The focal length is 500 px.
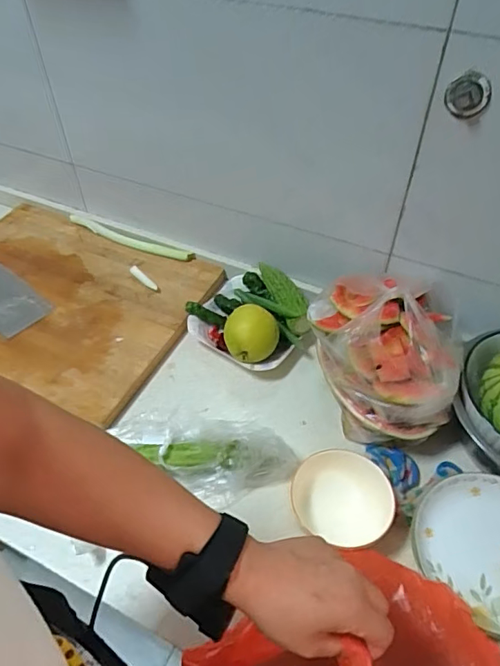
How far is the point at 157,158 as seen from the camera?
139.5cm

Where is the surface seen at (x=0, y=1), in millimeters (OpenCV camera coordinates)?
(-362, -481, 725)

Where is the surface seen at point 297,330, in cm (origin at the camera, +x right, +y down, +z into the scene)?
(7.3, -0.4, 77.0)

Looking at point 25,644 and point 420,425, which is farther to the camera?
point 420,425

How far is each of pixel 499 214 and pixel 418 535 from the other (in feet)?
1.324

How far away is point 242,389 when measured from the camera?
74.1 cm

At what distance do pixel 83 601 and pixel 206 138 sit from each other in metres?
1.022

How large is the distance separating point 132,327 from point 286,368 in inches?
10.23

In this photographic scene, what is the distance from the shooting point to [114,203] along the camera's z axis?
0.968 metres

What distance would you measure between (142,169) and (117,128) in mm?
190

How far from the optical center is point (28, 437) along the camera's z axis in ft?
1.052

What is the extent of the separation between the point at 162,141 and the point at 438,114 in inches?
35.77

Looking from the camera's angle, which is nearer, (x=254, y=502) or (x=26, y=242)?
(x=254, y=502)

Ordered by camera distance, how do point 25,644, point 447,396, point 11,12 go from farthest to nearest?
point 11,12, point 447,396, point 25,644

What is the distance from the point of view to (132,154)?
4.341ft

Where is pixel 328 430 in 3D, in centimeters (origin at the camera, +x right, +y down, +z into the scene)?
(11.3, 14.1, 72.0)

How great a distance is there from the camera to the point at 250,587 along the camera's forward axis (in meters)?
0.348

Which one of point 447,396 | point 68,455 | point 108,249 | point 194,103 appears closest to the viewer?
point 68,455

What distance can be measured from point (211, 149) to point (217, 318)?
0.579 m

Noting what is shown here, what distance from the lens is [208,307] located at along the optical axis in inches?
32.96

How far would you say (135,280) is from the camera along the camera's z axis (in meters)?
0.875

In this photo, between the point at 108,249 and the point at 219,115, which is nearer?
the point at 108,249

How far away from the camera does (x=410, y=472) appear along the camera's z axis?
65.1 cm
